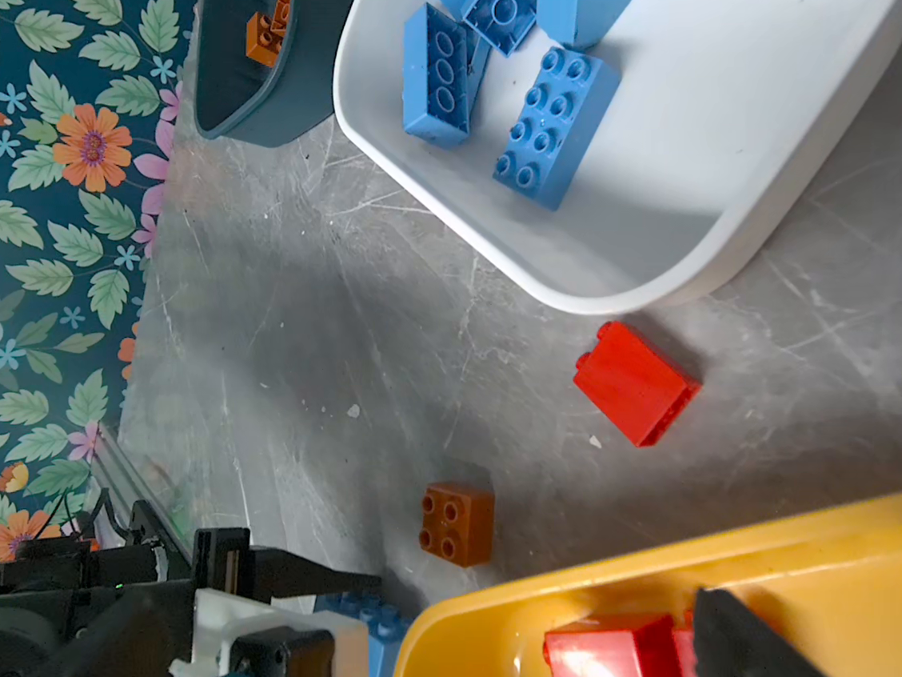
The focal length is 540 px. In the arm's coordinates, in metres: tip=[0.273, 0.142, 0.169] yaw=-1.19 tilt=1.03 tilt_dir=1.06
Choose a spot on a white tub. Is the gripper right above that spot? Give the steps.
White tub: at (752, 42)
Spot straight below the gripper: (646, 555)
Error right in the picture ≈ 0.038 m
Error up in the picture ≈ 0.175 m
Picture right, in the arm's axes = (cos(yaw), sin(yaw)) = (cos(-1.19), sin(-1.19)) = (0.372, -0.928)
Picture up, in the arm's axes = (-sin(yaw), cos(yaw)) = (0.928, 0.372)
Move = error right × picture right + error up × picture up = 0.038 × (0.372, -0.928) + 0.175 × (0.928, 0.372) = (0.177, 0.030) m
New position = tip + move = (0.273, 0.142) + (0.177, 0.030) = (0.450, 0.172) m
Length of the move = √(0.177² + 0.030²) = 0.180 m
Lined up (within 0.02 m)? 0.180 ≥ 0.02, so no
